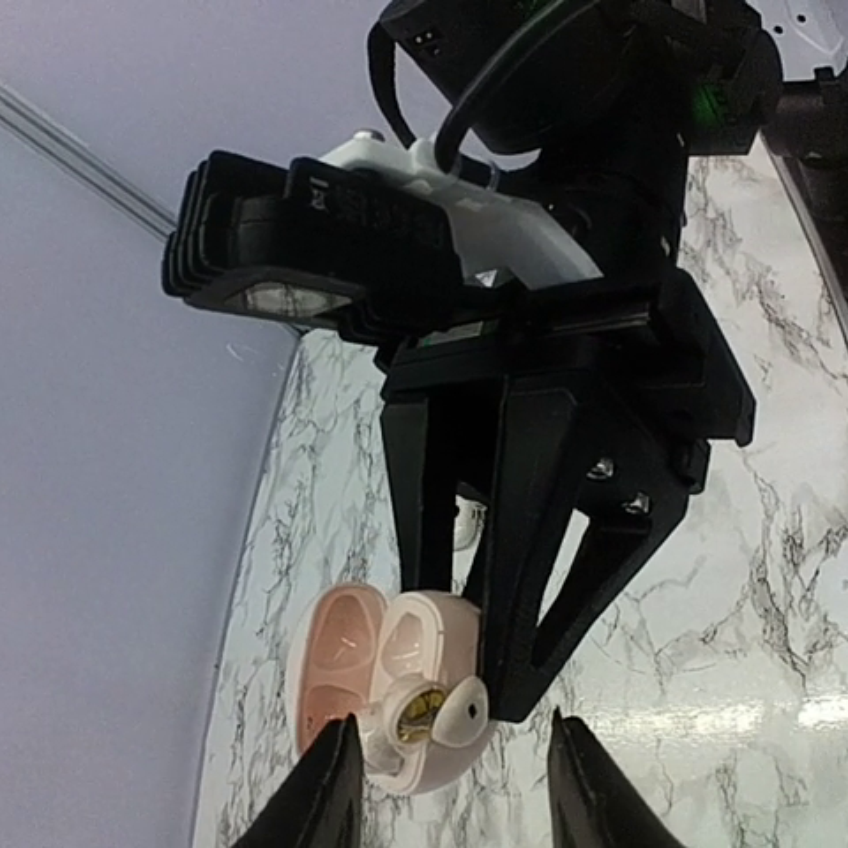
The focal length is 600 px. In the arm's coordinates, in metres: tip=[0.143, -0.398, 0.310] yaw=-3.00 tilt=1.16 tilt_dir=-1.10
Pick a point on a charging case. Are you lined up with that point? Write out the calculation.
Charging case: pixel (386, 661)
Going straight down, the gripper lands at: (759, 755)
Gap right in the picture ~ -0.030 m
Gap up in the picture ~ 0.022 m
Picture right, in the arm's axes = (cos(yaw), sin(yaw)) = (cos(-3.00), sin(-3.00)) = (-0.990, -0.141)
Picture up, in the arm's axes = (-sin(yaw), cos(yaw)) = (0.141, -0.990)
Move = gap right * picture right + gap up * picture up = -0.030 * (-0.990, -0.141) + 0.022 * (0.141, -0.990) = (0.033, -0.018) m
New position = tip + move = (0.143, -0.398) + (0.033, -0.018) = (0.176, -0.416) m
Distance to move = sqrt(0.033**2 + (-0.018)**2) = 0.038 m
Lined up (within 0.02 m)? 0.038 >= 0.02, so no
